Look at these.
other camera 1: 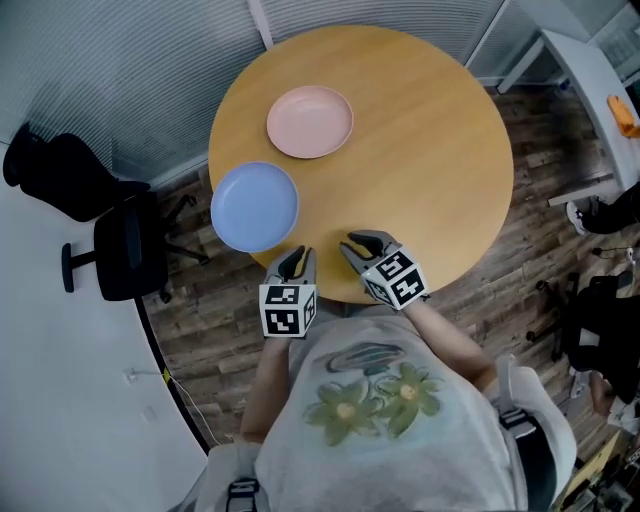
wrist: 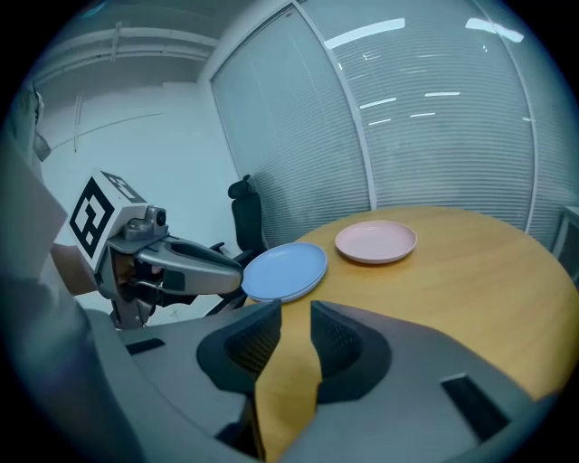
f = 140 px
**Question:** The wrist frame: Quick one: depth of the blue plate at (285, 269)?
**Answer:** 18.2 inches

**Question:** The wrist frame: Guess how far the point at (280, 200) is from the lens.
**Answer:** 50.6 inches

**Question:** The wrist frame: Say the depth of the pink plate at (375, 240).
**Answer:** 18.5 inches

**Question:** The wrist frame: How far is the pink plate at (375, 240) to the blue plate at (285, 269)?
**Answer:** 14.0 inches

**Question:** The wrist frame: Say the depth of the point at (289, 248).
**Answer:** 21.0 inches

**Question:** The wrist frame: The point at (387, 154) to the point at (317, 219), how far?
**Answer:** 27.7 inches

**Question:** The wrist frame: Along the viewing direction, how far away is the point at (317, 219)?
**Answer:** 44.9 inches

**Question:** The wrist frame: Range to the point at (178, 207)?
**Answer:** 46.9 inches

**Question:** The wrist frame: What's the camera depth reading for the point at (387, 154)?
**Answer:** 25.9 inches

